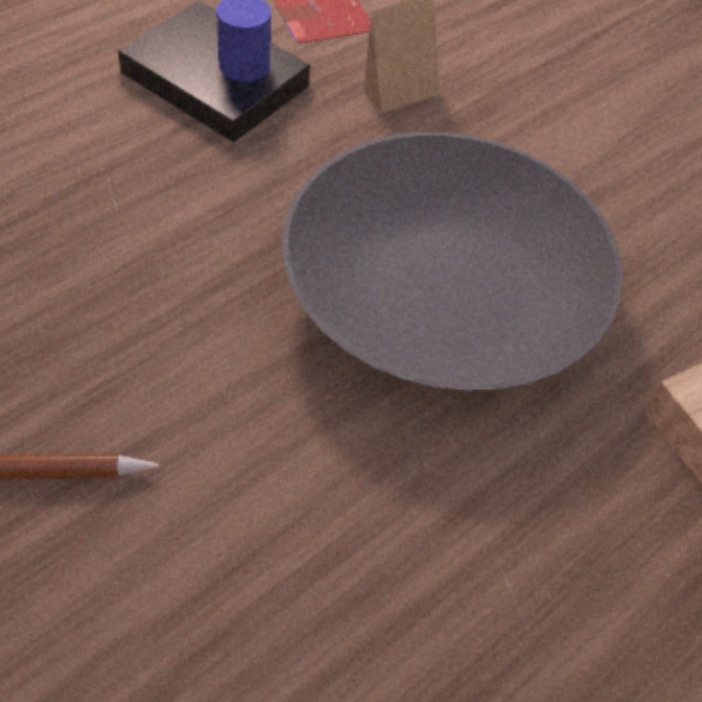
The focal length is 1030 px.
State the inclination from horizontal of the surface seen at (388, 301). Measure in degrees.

0

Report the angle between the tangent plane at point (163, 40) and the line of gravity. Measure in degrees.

90

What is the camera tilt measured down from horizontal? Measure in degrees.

53

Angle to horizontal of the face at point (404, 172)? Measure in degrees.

45

